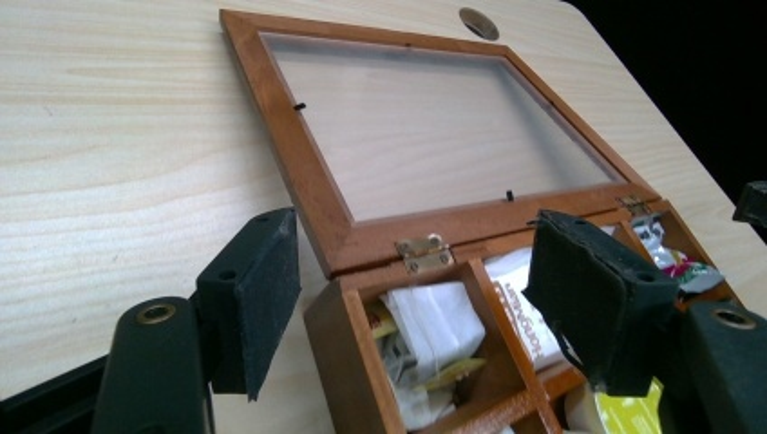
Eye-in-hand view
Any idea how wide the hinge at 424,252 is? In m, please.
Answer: 0.015
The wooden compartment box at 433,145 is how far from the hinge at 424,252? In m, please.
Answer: 0.134
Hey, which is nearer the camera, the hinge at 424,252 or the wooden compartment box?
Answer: hinge
